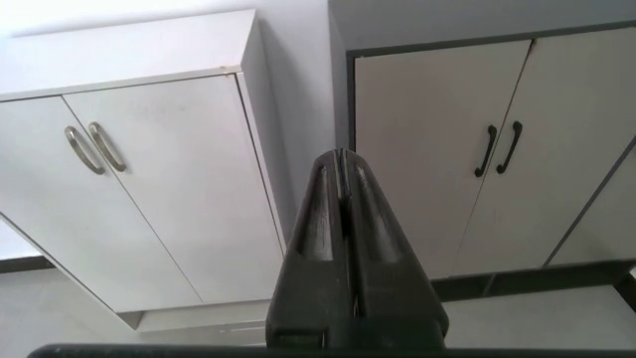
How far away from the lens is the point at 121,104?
0.473 metres

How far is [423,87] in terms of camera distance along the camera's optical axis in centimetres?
51.7

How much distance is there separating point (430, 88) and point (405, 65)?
0.210 ft

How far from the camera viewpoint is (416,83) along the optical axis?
0.512 metres

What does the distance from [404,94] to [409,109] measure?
0.031 metres

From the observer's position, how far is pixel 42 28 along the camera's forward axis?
0.635 metres

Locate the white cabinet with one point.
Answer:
[139,149]

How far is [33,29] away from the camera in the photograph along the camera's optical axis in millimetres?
634

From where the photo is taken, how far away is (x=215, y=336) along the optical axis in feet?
3.049

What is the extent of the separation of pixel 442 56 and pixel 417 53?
0.042m

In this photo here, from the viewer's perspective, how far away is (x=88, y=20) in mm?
636

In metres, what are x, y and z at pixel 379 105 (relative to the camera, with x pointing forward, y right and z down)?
(0.529, 0.106, -0.120)

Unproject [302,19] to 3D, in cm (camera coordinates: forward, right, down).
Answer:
(66.9, -2.5, -33.2)

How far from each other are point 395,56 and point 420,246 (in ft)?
1.697

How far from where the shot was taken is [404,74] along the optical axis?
49.9 centimetres
